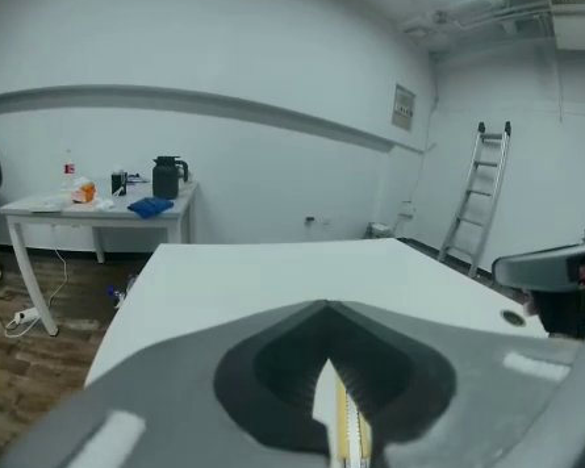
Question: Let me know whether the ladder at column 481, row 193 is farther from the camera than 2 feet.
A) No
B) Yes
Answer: B

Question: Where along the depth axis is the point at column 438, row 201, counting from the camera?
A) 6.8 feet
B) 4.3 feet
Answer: A

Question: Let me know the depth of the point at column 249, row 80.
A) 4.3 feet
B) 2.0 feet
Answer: A

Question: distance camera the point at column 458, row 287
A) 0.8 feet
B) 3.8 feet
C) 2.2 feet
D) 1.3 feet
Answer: D

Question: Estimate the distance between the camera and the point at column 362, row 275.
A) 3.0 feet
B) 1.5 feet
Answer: B

